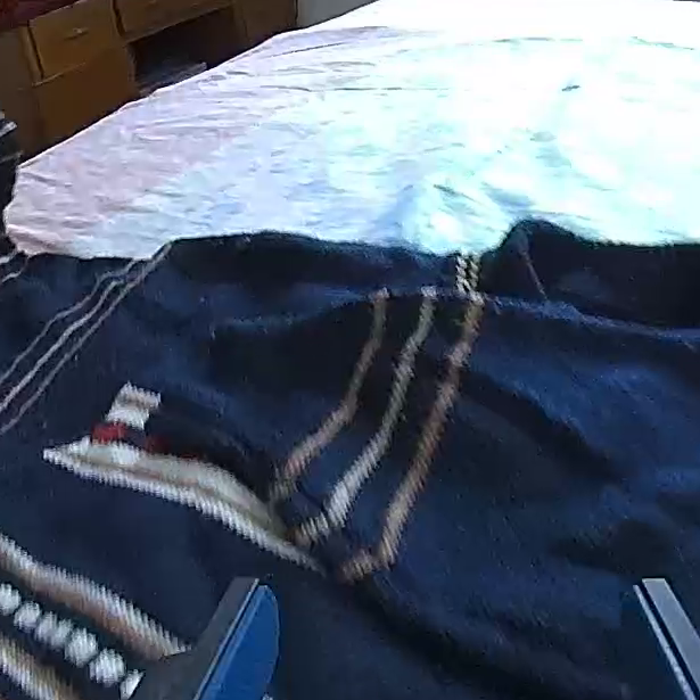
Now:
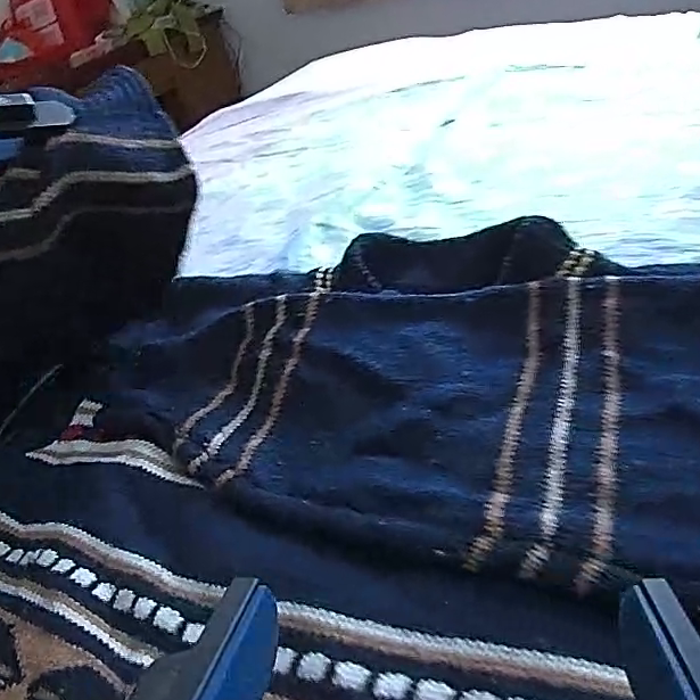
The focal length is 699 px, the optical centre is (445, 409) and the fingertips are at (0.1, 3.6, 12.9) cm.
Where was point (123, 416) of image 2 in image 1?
[192, 427]
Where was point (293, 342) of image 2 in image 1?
[447, 362]
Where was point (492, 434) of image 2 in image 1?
out of view
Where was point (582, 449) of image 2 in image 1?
out of view
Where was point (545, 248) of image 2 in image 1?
out of view
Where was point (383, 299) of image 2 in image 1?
[570, 322]
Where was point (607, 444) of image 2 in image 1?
out of view
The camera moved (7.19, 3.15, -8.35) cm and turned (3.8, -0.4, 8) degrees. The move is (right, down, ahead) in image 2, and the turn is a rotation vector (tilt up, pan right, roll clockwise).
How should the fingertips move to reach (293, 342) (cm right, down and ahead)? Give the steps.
Same point in image 1: (447, 362)
Lens distortion: small
With the camera's turn undone = (447, 362) rotated by (-3.8, 0.4, -8) degrees = (449, 408)
Shift in x = 449 - 293 = 156 px
Pixels from centre = 449 - 445 = 4 px
Depth = (focal length × move right - pixels from centre × move ahead) / shift = (699 × 7.19 - 4 × (-8.35)) / 156 = (5025.81 - (-33.4)) / 156 = 5059.21 / 156 = 32.4 cm
Right of the camera ≈ -7.2 cm
Down from the camera ≈ -3.2 cm
From the fingertips = (right, down, depth) - fingertips = (-7.2, -3.2, 32.4) - (0.1, 3.6, 12.9) = (-7.3, -6.8, 19.5) cm
Between the fingers? no
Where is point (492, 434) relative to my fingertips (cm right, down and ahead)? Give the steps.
Same point in image 1: out of view, so can't triangulate
Estimated depth ≈ 25.3 cm
Right of the camera = (x - centre x) × depth / focal length = (492 - 445) × 25.3 / 699 = 1.7 cm
Down from the camera = (y - centre y) × depth / focal length = (434 - 409) × 25.3 / 699 = 0.9 cm
From the fingertips = (right, down, depth) - fingertips = (1.7, 0.9, 25.3) - (0.1, 3.6, 12.9) = (1.6, -2.7, 12.4) cm
Between the fingers? no
